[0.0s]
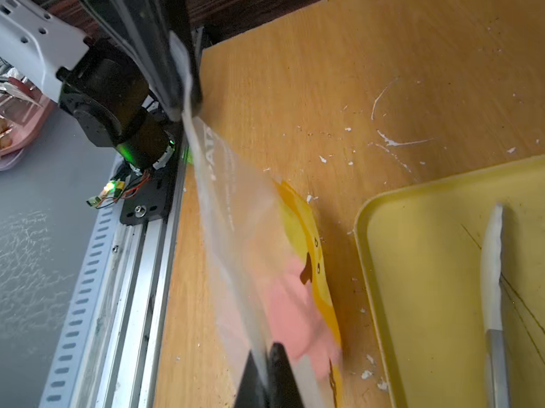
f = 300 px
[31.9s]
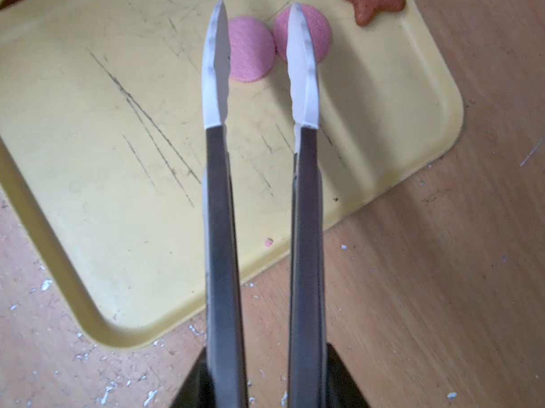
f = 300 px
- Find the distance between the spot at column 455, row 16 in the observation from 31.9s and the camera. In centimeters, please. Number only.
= 23.9
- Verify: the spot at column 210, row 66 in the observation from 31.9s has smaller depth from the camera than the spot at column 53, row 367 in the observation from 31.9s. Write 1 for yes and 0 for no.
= 1
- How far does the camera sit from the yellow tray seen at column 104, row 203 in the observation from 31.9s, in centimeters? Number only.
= 20.1
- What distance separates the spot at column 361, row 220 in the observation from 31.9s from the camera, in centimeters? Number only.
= 23.2
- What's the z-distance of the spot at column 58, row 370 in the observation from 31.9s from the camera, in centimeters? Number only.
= 20.1
